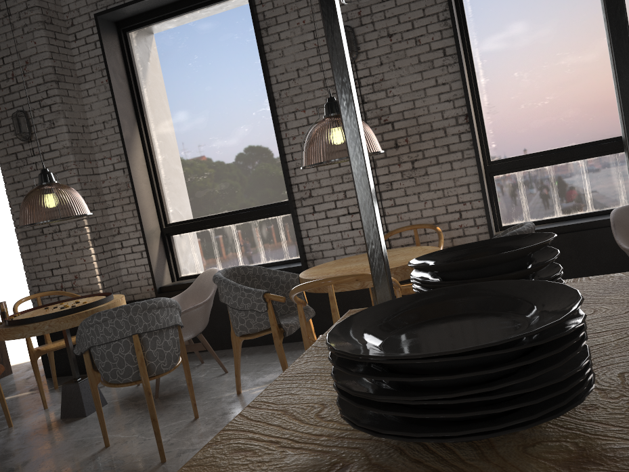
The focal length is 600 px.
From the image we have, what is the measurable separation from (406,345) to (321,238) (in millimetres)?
4573

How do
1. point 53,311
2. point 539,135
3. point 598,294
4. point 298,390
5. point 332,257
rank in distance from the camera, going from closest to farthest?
point 298,390 → point 598,294 → point 53,311 → point 539,135 → point 332,257

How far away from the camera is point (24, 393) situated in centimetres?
561

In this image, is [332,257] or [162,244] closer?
[332,257]

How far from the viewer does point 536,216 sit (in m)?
4.97

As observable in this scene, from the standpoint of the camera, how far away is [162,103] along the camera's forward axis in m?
5.97

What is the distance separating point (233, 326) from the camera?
4.07 m

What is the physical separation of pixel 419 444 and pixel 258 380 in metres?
4.01

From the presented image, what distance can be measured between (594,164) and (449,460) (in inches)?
186

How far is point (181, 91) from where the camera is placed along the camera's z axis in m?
5.88

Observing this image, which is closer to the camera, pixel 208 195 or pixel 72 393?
pixel 72 393

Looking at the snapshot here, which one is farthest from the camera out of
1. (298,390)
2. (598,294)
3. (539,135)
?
(539,135)

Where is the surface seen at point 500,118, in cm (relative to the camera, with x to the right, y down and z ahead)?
(155, -98, 495)

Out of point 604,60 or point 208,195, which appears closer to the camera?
point 604,60

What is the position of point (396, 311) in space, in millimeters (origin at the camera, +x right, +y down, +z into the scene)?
(114, 105, 838)

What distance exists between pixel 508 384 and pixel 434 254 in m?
0.58

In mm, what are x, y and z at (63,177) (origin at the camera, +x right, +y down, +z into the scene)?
(-2368, -549, 5694)

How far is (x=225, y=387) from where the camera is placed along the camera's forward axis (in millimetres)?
4569

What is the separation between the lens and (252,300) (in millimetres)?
3879

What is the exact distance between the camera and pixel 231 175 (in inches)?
230

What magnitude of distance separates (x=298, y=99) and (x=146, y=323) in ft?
8.40

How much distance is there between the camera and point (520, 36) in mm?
4815

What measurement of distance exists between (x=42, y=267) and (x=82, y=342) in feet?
8.90
